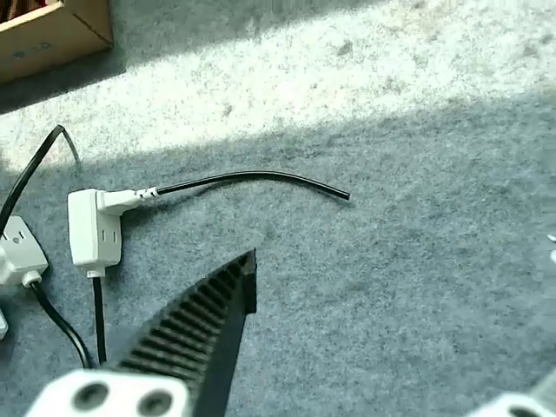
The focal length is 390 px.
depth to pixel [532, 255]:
21.2cm
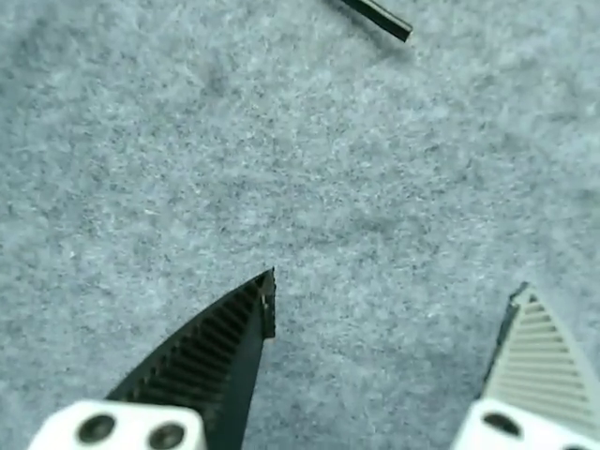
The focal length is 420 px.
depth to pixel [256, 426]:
14.8cm
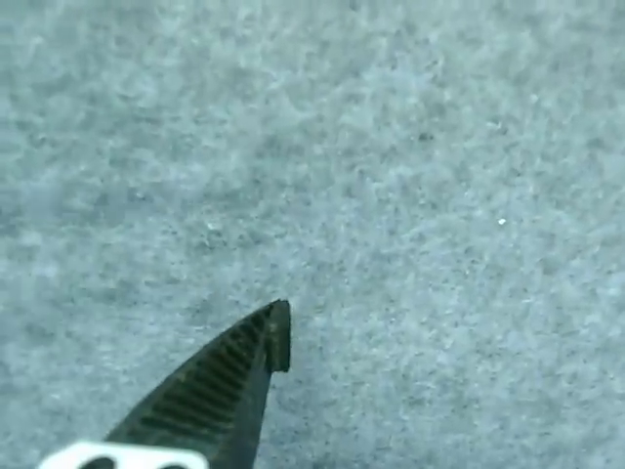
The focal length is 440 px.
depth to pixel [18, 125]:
11.3cm
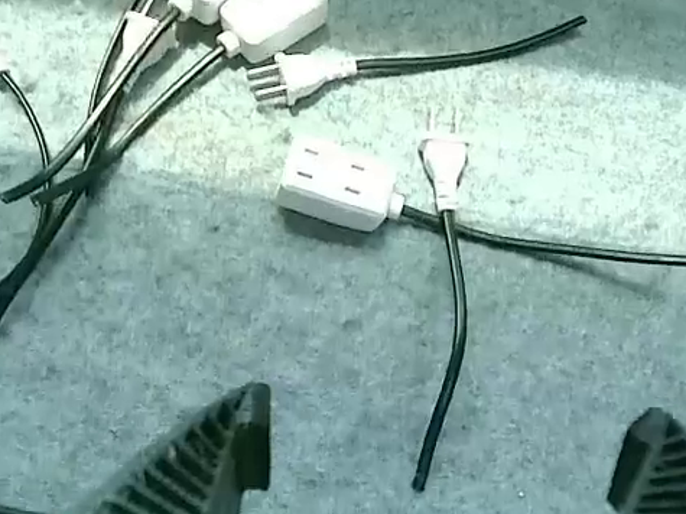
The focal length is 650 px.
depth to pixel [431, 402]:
27.2cm
